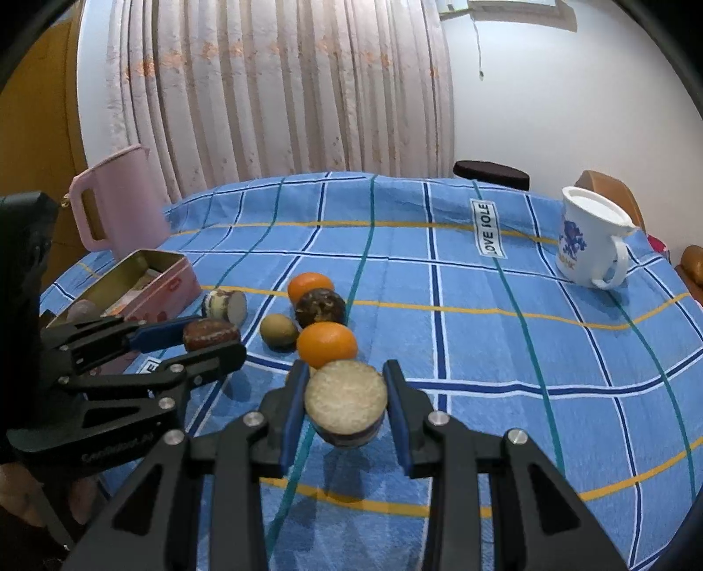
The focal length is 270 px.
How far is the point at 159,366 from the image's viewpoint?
0.11 m

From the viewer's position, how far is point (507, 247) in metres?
0.30

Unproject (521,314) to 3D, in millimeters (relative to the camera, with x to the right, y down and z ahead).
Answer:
(157, 12, 199)

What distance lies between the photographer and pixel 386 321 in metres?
0.21

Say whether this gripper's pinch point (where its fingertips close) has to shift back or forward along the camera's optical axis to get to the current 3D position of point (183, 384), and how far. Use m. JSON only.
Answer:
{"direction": "back", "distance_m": 0.027}

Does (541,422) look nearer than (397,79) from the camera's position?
Yes

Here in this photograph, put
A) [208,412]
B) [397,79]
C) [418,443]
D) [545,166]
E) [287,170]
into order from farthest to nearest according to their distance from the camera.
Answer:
[545,166]
[397,79]
[287,170]
[208,412]
[418,443]

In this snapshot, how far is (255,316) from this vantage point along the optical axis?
234mm

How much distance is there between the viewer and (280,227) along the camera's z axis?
15.19 inches

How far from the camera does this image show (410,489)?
0.11 m

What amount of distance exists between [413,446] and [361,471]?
0.07 m

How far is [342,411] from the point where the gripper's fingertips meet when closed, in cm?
3.1

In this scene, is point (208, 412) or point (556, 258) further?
point (556, 258)

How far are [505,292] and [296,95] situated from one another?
1.37 m

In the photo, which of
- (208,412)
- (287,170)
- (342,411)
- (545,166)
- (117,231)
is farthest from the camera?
(545,166)

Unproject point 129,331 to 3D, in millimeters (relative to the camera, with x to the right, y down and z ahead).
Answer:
(-138, 20, 133)

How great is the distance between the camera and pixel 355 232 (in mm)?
350

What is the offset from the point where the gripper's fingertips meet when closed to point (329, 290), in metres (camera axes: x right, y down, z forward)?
(-0.011, -0.044, 0.070)

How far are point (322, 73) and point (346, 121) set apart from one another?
330mm

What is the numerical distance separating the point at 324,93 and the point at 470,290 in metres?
1.39

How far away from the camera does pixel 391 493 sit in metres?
0.11

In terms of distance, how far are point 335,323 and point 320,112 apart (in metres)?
1.42

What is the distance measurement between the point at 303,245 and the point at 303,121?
118.5 cm

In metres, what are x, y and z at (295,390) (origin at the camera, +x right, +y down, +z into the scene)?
(-0.018, 0.033, 0.096)

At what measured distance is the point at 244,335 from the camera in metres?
0.22

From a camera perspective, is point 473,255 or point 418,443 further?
point 473,255

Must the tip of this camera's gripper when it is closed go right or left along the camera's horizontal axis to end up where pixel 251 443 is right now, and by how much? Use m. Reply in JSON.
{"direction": "left", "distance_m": 0.028}
